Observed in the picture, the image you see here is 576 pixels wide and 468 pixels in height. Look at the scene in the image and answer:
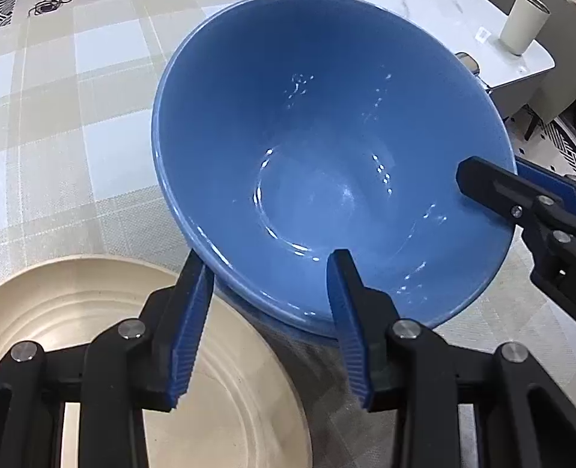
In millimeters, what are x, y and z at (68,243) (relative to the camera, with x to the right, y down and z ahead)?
(-194, 15, 287)

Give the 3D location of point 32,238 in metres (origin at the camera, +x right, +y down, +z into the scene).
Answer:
(-0.229, 0.015, 0.276)

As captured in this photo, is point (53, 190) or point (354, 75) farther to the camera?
point (53, 190)

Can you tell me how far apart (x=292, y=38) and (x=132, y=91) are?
11.31 inches

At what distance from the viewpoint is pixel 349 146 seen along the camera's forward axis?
22.0cm

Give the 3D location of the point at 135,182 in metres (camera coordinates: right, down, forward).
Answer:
(-0.146, -0.045, 0.328)

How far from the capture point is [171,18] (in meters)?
0.459

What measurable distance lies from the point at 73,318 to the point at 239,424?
5.63 inches

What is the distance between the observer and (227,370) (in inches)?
10.07

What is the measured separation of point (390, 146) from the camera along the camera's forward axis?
21.4 centimetres

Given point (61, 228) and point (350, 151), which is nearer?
point (350, 151)

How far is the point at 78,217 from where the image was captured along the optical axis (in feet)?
0.992

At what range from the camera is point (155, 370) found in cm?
7.6

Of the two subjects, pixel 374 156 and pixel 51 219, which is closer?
pixel 374 156

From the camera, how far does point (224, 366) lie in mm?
257

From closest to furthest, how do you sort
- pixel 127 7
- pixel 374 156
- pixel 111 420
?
pixel 111 420
pixel 374 156
pixel 127 7

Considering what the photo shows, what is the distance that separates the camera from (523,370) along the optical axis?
6.5cm

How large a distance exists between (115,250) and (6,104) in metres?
0.259

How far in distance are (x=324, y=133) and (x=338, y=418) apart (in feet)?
0.694

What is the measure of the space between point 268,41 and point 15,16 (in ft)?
6.638

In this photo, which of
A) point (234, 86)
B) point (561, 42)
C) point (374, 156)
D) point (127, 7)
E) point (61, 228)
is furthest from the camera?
point (561, 42)

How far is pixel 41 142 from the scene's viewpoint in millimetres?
329

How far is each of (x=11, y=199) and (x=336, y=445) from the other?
361 millimetres
